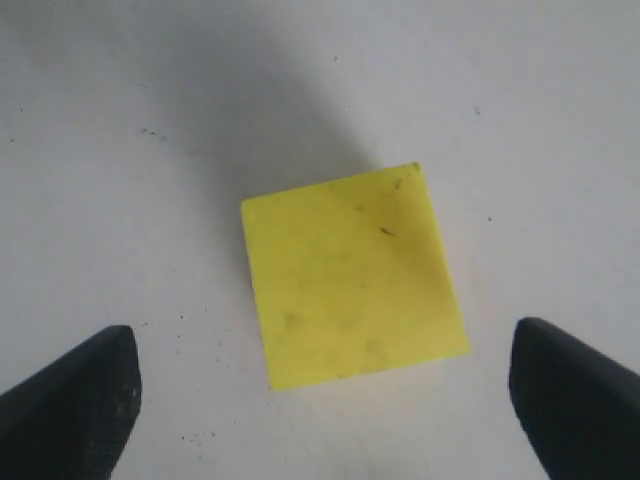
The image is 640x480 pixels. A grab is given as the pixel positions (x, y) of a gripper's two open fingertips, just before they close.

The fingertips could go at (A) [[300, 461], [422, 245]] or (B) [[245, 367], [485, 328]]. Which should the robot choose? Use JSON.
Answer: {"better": "B", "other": "finger_hits_object"}

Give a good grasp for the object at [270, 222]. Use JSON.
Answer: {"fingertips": [[239, 305], [464, 261]]}

